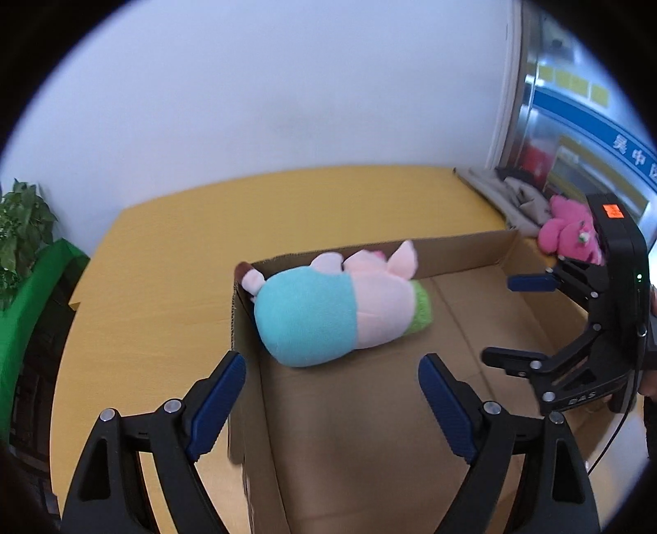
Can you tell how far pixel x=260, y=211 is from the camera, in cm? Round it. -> roughly 50 centimeters
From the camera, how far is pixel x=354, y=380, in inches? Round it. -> roughly 10 inches
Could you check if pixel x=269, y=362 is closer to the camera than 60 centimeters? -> yes
